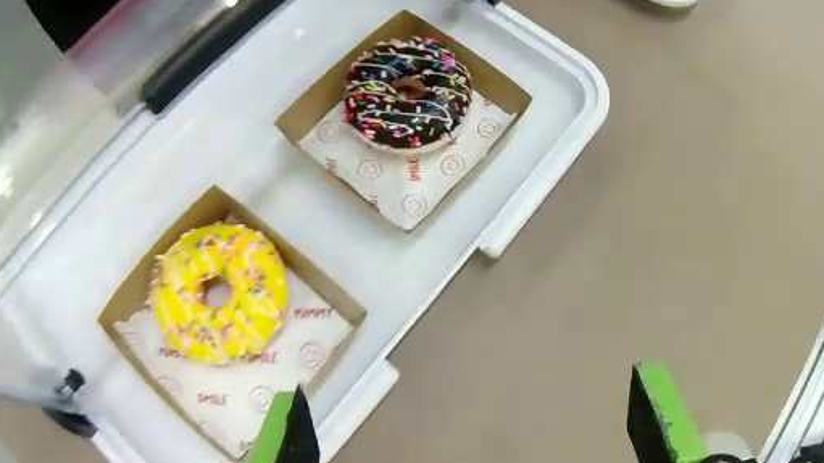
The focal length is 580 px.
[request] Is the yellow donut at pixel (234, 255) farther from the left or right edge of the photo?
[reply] Right
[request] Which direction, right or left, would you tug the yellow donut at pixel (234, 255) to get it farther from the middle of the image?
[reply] Left
